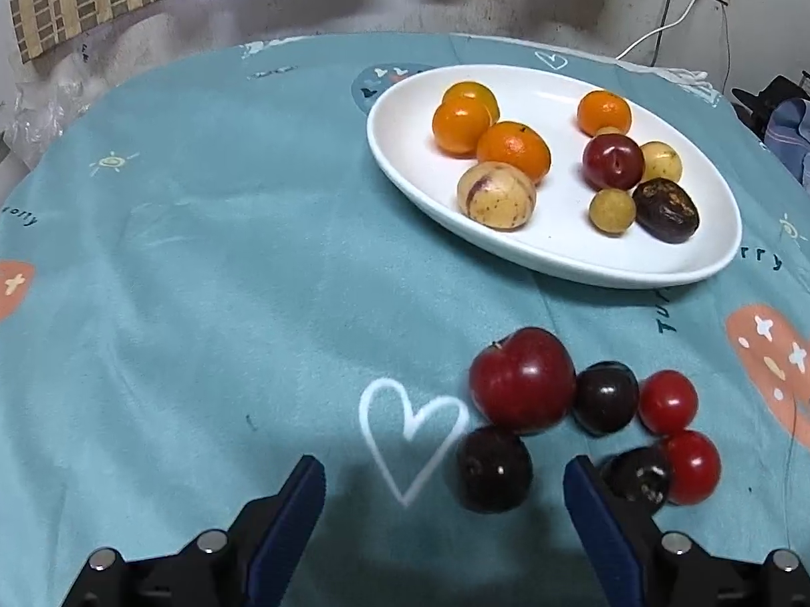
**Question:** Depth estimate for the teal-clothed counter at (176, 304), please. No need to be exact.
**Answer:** Approx. 173 millimeters.

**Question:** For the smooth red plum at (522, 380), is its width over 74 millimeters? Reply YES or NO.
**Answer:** NO.

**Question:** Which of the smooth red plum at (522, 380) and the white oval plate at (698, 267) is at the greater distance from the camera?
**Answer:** The white oval plate.

